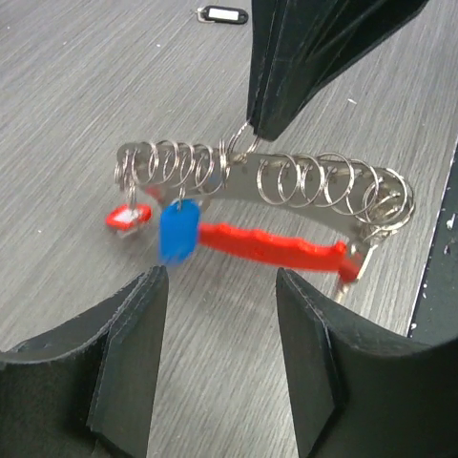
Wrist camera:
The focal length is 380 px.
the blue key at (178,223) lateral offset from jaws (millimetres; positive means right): -24
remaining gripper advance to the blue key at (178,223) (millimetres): 53
